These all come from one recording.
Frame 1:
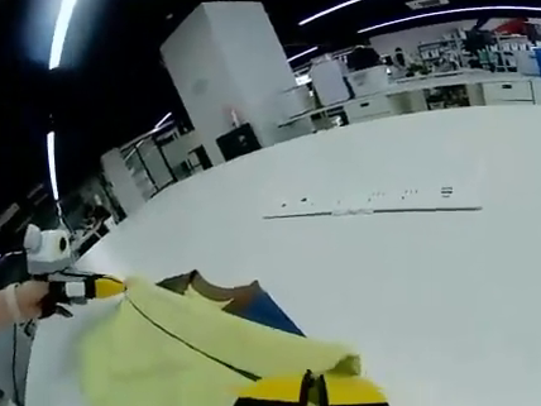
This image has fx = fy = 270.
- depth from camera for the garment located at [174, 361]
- About 6.6in.
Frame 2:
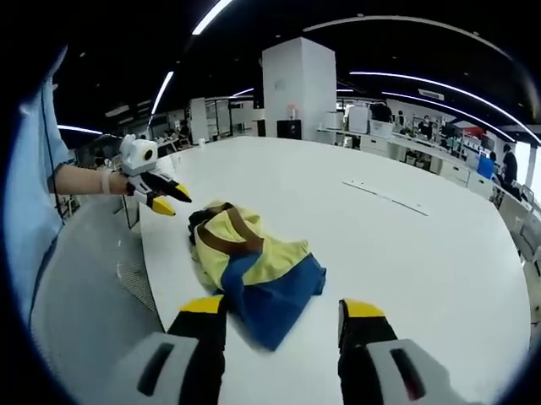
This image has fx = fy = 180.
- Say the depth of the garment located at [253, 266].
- About 8.6in.
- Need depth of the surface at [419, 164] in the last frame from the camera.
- About 129.4in.
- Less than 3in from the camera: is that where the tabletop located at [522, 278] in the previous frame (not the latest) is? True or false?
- False.
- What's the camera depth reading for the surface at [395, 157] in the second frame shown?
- About 86.1in.
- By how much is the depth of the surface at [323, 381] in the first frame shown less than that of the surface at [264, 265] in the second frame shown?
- 5.6in.
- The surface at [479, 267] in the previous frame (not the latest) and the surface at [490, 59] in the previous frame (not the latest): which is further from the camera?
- The surface at [490, 59] in the previous frame (not the latest).
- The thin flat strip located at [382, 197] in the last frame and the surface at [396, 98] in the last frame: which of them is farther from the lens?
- The surface at [396, 98] in the last frame.
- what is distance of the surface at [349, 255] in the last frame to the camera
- About 10.8in.
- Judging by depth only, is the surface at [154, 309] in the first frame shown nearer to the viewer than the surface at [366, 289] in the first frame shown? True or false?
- False.
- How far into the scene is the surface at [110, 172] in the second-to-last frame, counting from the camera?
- About 207.7in.
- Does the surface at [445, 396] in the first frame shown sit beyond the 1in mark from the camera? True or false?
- True.
